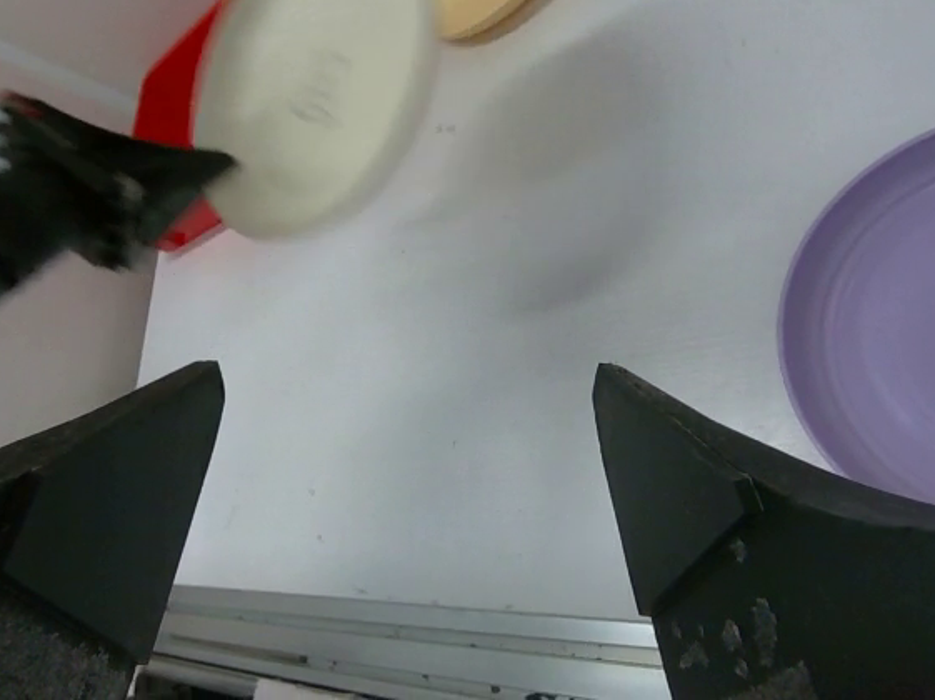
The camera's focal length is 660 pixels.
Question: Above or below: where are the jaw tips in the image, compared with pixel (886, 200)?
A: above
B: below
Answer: B

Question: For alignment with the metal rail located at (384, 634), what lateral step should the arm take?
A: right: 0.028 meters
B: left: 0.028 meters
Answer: B

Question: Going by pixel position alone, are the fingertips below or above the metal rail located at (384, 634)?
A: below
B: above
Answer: B

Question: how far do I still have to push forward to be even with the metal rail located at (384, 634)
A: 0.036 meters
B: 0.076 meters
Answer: A

